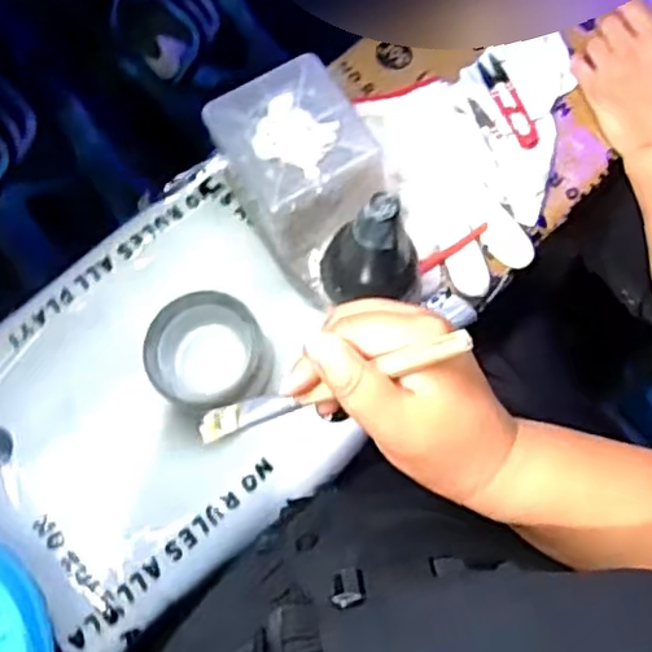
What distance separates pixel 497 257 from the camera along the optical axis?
1.953 ft

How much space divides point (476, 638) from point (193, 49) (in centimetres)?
57.1

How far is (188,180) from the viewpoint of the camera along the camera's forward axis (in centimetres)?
63.1

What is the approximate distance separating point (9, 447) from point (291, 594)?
29.4cm

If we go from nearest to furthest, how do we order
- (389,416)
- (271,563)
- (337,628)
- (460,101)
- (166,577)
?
(337,628)
(389,416)
(271,563)
(166,577)
(460,101)

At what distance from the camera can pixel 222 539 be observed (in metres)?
0.552

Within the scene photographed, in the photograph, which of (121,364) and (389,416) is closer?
(389,416)

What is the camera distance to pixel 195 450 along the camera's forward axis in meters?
0.568

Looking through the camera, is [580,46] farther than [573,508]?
Yes

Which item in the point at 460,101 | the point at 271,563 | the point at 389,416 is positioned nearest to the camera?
the point at 389,416

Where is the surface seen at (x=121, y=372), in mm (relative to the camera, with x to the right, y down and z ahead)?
(-153, 31, 588)

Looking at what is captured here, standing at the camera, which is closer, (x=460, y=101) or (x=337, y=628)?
(x=337, y=628)

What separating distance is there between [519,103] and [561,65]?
5.5 cm

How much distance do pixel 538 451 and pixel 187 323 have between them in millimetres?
284

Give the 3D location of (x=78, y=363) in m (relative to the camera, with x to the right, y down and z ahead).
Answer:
(-0.185, 0.024, 0.590)

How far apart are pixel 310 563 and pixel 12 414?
300 millimetres

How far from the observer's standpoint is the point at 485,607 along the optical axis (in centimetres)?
28.2

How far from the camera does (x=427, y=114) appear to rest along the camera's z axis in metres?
0.623

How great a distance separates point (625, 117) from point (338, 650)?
1.622ft

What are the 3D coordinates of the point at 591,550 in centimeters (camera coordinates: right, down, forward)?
(13.1, 10.7, 36.0)

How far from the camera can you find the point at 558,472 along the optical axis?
35.7 centimetres

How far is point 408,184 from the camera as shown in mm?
607

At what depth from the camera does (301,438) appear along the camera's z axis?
0.565 metres
